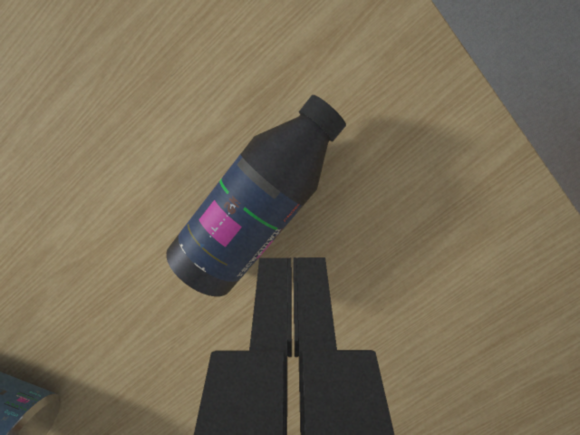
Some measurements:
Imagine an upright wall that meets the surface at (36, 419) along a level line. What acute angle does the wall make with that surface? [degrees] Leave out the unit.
0
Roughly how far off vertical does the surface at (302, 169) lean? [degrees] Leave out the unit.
53
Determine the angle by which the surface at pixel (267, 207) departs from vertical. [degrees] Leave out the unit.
69
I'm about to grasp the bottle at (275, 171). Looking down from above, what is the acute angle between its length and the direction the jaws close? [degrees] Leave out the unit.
50
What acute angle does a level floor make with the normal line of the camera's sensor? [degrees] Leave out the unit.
79
